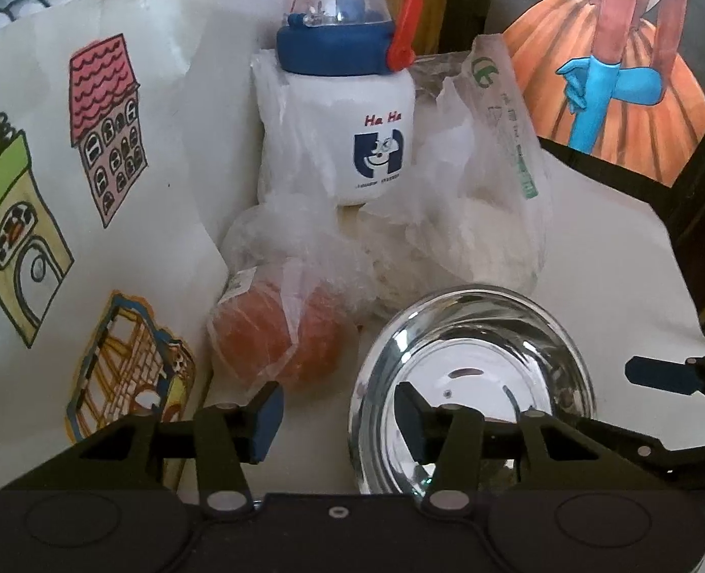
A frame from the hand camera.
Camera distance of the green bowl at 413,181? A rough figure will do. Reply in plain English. I can't find the green bowl in this picture.
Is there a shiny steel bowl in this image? yes
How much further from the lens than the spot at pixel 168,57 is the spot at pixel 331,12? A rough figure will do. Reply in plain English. The spot at pixel 331,12 sits deeper in the scene than the spot at pixel 168,57, by 0.08 m.
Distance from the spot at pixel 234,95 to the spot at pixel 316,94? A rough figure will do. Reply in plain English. The straight-line distance between the spot at pixel 316,94 and the spot at pixel 234,95 is 0.05 m.
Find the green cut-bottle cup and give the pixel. I can't find the green cut-bottle cup in this picture.
